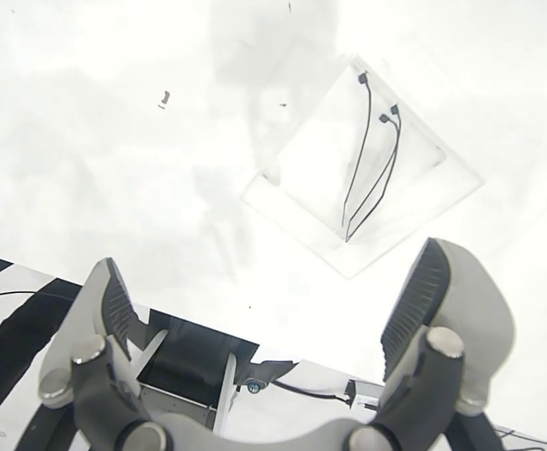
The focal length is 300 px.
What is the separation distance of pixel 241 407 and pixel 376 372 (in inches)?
63.14

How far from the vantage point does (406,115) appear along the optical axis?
182 millimetres

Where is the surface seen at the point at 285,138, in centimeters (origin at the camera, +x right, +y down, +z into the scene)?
(0.7, -5.6, 19.7)

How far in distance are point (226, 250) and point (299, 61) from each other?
148 mm

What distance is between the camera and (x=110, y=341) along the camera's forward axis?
82 millimetres

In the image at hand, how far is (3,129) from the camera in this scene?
0.219 metres

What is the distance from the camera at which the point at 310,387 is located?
56.82 inches

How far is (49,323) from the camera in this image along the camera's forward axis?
0.844 m

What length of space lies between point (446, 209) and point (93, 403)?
0.219m

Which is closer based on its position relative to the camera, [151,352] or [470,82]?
[470,82]

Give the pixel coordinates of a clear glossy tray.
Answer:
[450, 175]

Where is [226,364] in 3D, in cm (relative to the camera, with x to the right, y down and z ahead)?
(-12.4, 36.7, 75.8)

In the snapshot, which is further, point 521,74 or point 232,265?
point 232,265

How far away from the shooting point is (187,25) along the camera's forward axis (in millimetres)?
172

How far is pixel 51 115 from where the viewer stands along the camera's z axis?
0.686 ft

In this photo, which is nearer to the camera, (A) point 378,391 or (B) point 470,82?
(B) point 470,82

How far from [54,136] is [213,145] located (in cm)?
12.2

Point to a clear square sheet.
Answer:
[308,194]

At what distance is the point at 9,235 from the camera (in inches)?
10.81
